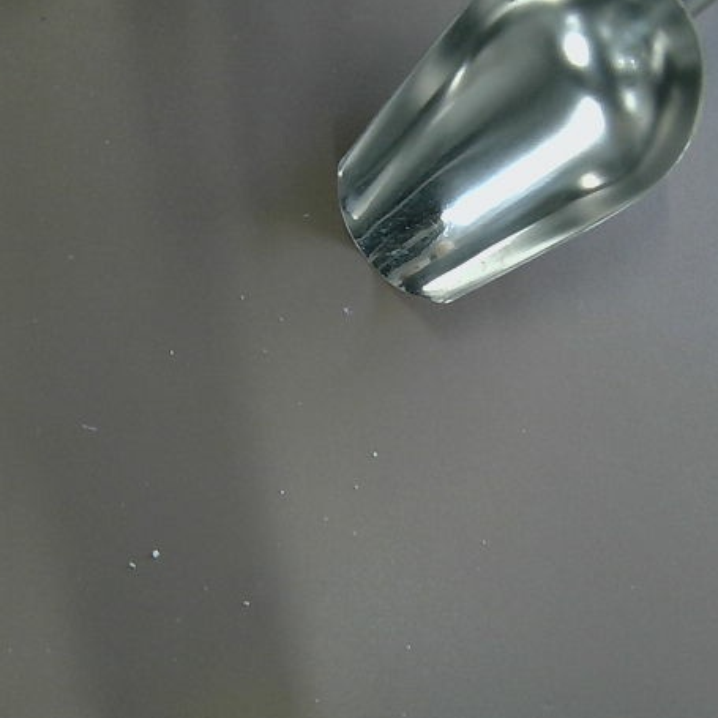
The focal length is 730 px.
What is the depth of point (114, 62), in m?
0.298
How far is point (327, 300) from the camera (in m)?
0.309
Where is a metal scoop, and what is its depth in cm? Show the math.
Location: (532, 128)
Edge pixels: (453, 24), (640, 193)
Span in the image = sqrt((640 - 453)**2 + (193 - 24)**2) = 252 px
Actual span ~ 9.5 cm
Depth = focal length * actual span / span in the image = 730 * 9.5 / 252 = 27.5 cm
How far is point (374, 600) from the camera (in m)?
0.318
